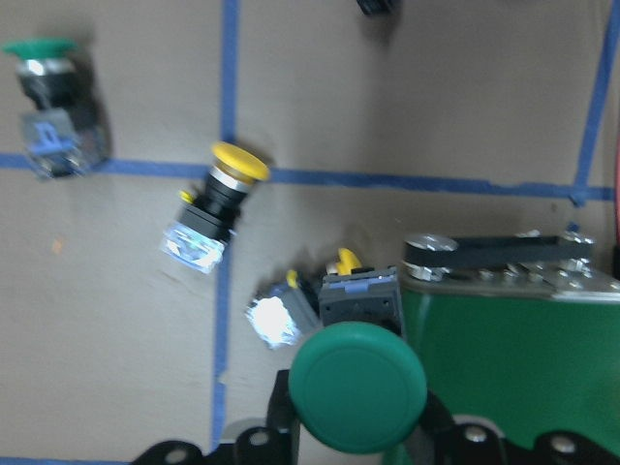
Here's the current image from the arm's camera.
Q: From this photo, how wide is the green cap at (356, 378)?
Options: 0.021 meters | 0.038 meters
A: 0.038 meters
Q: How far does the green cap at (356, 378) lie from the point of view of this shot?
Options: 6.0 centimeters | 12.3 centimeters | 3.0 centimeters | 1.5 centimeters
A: 12.3 centimeters
